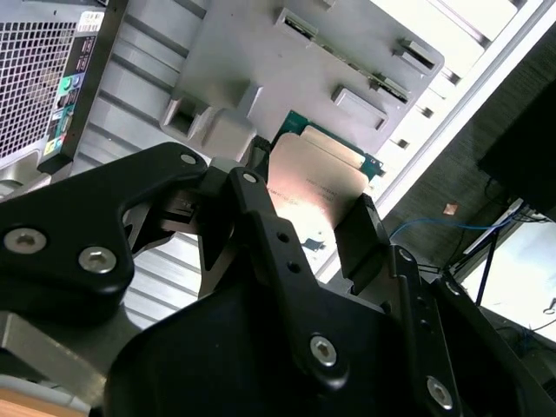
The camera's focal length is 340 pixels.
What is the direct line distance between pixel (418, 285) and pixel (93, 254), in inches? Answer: 3.4
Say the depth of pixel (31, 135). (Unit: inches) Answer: 11.6
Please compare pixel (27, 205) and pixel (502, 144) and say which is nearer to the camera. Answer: pixel (27, 205)
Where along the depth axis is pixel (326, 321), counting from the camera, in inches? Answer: 2.8
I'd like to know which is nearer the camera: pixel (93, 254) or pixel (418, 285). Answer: pixel (93, 254)
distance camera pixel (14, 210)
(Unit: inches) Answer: 2.6
